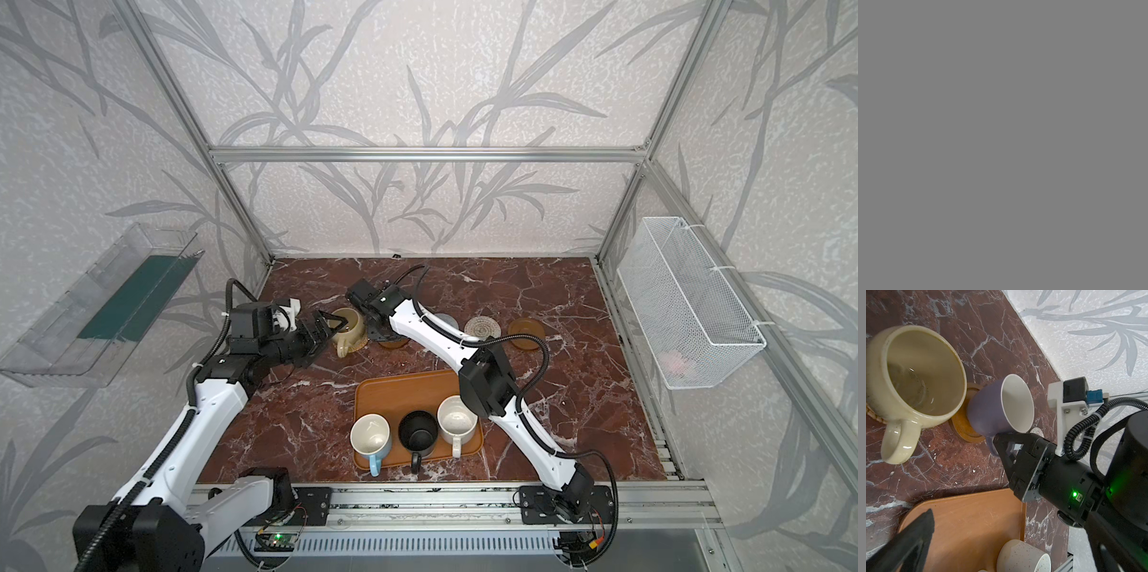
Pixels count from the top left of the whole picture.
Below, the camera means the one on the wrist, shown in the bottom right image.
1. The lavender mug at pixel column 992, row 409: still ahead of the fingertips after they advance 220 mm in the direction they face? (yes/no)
No.
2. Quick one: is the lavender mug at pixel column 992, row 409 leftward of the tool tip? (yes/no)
Yes.
